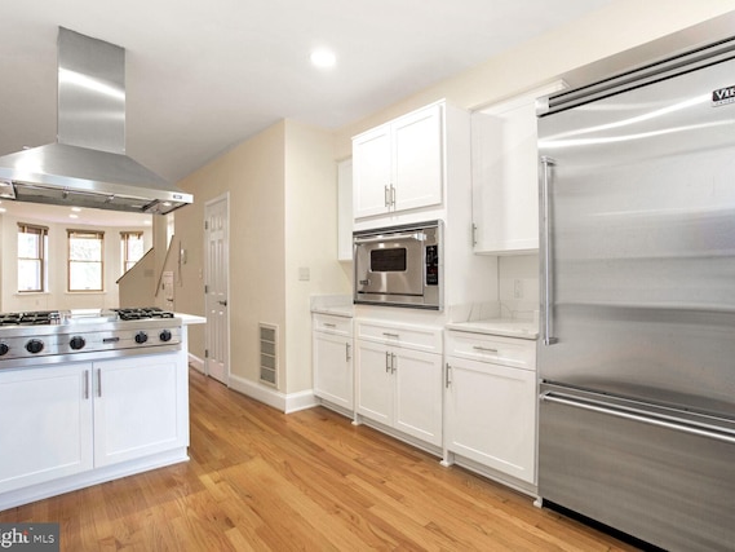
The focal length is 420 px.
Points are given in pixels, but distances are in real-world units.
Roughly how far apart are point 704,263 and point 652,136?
564 mm

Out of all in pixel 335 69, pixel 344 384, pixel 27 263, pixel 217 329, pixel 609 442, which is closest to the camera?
pixel 609 442

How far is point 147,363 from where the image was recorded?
8.63ft

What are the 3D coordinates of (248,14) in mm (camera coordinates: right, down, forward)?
(-661, -1460, 2364)

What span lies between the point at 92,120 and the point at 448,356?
2.66 meters

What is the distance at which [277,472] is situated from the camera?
262cm

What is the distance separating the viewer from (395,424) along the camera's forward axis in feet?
9.78

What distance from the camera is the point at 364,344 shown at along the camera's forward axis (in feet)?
10.7

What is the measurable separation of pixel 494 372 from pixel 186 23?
2.67m

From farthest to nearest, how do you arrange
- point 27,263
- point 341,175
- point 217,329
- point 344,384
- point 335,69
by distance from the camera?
point 27,263 > point 217,329 > point 341,175 > point 344,384 > point 335,69

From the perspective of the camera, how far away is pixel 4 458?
2.21 meters

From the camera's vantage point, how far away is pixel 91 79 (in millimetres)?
2647

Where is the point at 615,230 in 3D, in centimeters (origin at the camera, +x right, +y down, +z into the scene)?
(111, -20, 182)

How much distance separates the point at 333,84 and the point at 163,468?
2.92 metres

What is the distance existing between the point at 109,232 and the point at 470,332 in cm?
1201

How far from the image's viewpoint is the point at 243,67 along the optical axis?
117 inches

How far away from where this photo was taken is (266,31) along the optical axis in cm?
253

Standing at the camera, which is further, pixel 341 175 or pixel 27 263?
pixel 27 263

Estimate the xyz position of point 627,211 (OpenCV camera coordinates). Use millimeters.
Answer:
(1136, -282, 1779)

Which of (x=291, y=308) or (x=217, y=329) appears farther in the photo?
(x=217, y=329)

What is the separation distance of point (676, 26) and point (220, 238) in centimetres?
453

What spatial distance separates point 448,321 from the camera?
2649 mm

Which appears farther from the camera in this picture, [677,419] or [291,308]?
[291,308]
